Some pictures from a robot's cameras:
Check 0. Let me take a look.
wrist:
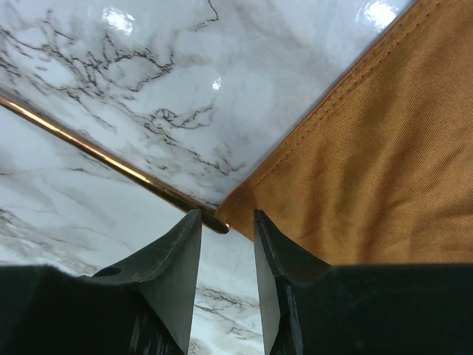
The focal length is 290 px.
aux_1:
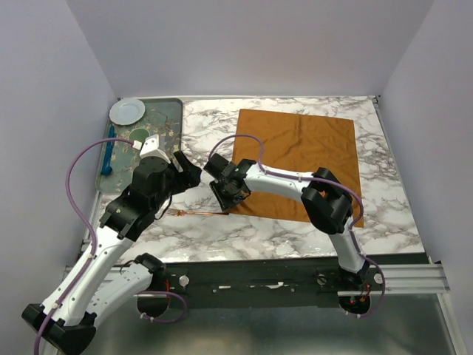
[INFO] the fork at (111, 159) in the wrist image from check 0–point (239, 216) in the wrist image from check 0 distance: 0.075m
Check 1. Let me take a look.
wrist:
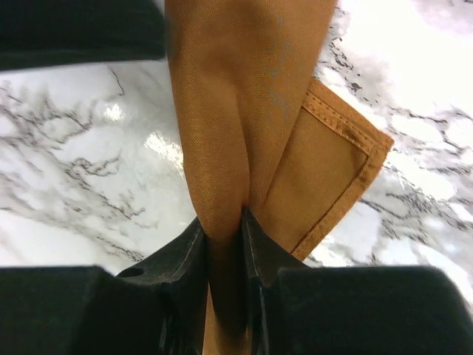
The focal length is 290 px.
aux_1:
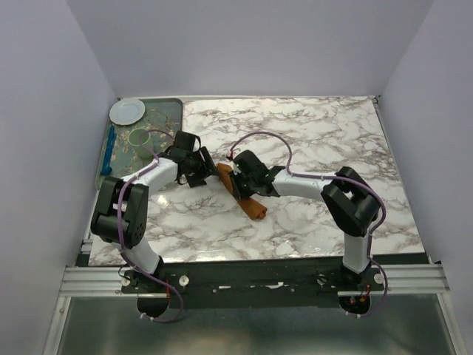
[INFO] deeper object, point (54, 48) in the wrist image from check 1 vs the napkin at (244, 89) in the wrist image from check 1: The napkin at (244, 89) in the wrist image from check 1
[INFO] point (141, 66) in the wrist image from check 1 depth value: 0.147m
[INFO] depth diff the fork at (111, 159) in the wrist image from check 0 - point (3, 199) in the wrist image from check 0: -0.030m
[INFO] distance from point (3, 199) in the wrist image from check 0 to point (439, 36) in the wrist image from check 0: 0.246m
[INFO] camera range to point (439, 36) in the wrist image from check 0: 0.103m
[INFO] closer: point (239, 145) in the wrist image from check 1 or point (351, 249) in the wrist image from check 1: Point (239, 145) in the wrist image from check 1
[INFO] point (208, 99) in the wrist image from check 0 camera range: 0.128m
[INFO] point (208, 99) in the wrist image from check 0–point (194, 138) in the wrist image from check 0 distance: 0.021m
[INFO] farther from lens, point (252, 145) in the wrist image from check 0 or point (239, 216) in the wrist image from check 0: Point (239, 216) in the wrist image from check 0
